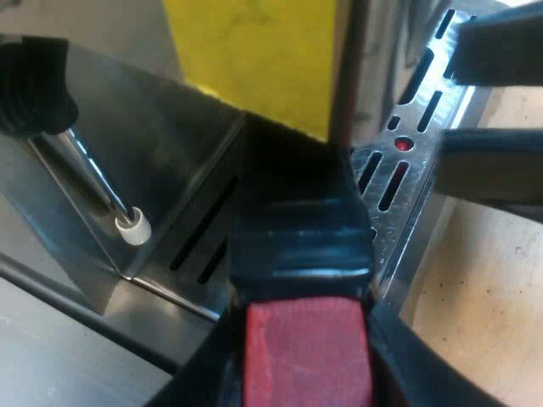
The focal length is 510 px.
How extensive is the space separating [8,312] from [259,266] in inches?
8.15

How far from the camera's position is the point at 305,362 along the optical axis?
0.272 ft

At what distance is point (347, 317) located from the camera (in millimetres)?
89

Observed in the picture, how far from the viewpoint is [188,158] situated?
0.264 metres

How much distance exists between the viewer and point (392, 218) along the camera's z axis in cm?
26.8

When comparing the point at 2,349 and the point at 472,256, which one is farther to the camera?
the point at 472,256

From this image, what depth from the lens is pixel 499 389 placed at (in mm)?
277

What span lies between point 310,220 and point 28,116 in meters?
0.097

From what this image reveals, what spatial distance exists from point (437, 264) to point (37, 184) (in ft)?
0.754

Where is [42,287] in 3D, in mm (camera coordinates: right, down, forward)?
(-115, 35, 254)

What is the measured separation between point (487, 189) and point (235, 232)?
0.090 m

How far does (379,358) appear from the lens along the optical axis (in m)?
0.089

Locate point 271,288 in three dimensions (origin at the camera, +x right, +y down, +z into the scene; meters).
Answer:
(-0.001, 0.012, 0.088)

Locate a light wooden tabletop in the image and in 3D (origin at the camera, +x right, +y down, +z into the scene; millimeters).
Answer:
(484, 297), at (121, 48, 305)

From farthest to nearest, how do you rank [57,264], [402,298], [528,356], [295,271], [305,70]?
1. [528,356]
2. [402,298]
3. [57,264]
4. [295,271]
5. [305,70]

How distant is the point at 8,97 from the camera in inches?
5.44

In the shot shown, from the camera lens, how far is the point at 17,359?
0.235 metres

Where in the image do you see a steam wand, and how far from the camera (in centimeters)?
(102,182), 19.8 centimeters

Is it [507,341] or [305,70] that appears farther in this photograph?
[507,341]
